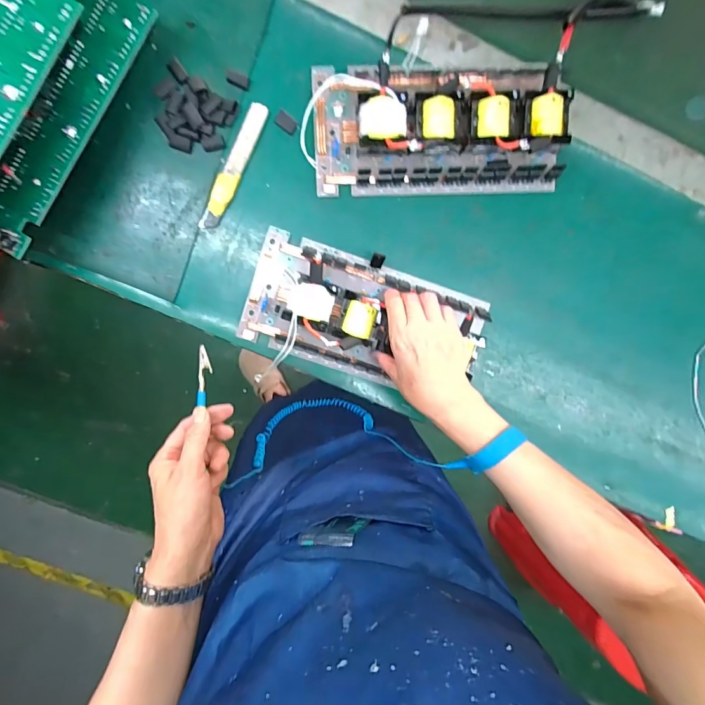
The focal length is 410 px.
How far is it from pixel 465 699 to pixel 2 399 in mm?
1683

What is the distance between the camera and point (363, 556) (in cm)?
33.8

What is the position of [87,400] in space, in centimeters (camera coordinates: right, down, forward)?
(-88.1, 16.0, 134.8)

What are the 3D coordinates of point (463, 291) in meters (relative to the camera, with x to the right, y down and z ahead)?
(0.141, -0.078, 0.519)

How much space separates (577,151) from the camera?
50.0cm

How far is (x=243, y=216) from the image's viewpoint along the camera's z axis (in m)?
0.490

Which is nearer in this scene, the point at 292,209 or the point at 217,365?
the point at 292,209

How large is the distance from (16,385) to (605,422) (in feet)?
5.350

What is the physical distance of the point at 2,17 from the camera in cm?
35.7

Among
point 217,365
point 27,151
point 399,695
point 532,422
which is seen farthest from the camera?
point 217,365

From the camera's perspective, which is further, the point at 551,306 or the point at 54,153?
the point at 551,306

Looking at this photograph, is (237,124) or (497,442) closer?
(497,442)

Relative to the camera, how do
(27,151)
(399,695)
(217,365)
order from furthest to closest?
(217,365), (27,151), (399,695)

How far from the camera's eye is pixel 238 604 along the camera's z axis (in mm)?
330

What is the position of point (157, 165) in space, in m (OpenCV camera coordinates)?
(-0.229, -0.219, 0.477)

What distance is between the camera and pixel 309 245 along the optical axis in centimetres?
49.4

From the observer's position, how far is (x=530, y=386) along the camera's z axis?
0.537m

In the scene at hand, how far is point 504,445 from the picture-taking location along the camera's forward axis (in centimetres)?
37.6

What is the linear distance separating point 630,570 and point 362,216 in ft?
1.412

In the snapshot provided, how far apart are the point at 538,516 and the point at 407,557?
0.119 metres

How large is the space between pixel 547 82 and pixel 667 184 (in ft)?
0.685

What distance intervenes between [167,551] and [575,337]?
0.518 meters

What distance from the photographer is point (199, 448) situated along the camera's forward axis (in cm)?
35.2
